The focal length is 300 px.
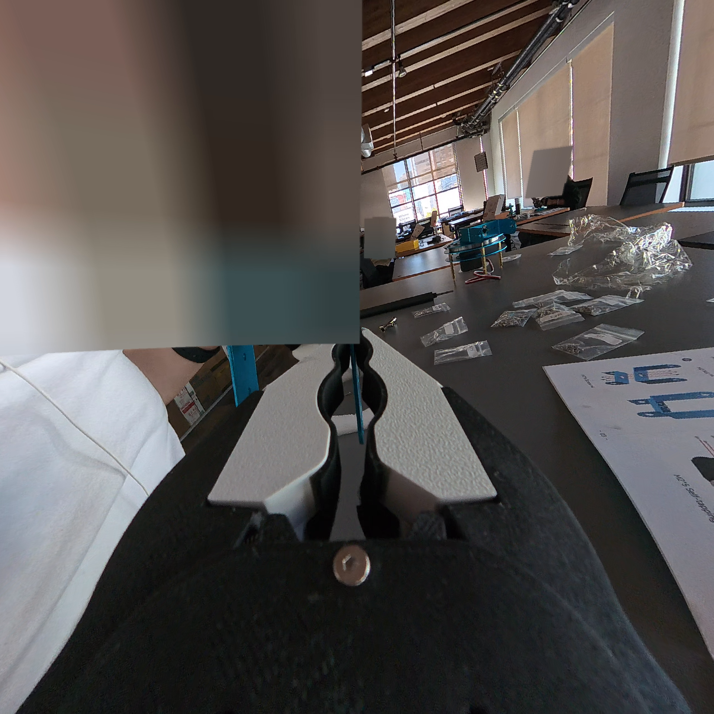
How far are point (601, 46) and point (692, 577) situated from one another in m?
6.924

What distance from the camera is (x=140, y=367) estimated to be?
30.6 cm

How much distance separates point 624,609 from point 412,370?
127 millimetres

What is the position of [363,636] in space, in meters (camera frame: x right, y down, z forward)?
(0.001, 0.040, 0.043)

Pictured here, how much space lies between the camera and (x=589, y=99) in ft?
15.288

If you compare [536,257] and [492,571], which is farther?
[536,257]

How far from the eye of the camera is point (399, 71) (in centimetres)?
426.7

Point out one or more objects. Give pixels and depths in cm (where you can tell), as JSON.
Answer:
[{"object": "thin blue metal strip", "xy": [357, 398]}, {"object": "printed sheet", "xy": [637, 425], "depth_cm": 18.4}]

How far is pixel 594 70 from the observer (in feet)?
14.589

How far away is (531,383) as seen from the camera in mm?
260

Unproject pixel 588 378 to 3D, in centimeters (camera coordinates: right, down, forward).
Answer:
(19.0, 1.8, 24.5)

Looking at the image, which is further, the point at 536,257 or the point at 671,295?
the point at 536,257

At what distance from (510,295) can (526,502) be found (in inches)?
18.80

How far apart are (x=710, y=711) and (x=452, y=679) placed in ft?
0.419

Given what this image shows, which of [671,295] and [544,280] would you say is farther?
[544,280]

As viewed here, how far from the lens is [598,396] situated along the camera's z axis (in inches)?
8.70

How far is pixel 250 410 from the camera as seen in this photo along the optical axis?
0.088m

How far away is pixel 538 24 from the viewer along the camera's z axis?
4724mm
